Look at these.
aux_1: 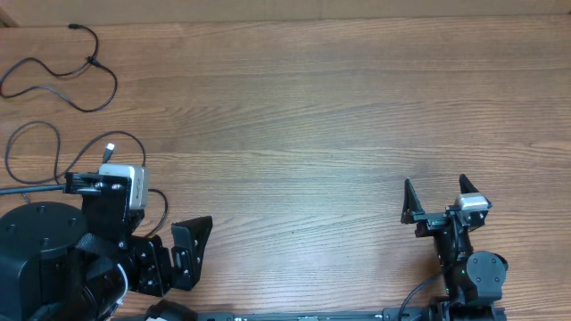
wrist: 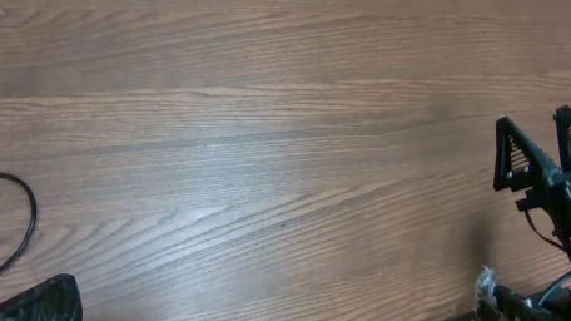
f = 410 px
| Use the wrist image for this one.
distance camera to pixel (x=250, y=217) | 52 cm |
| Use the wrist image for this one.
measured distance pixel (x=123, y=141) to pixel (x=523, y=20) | 78 cm |
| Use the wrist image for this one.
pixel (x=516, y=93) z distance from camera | 74 cm |
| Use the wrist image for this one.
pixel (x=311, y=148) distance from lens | 58 cm |
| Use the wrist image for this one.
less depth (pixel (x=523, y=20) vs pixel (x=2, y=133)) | pixel (x=2, y=133) |
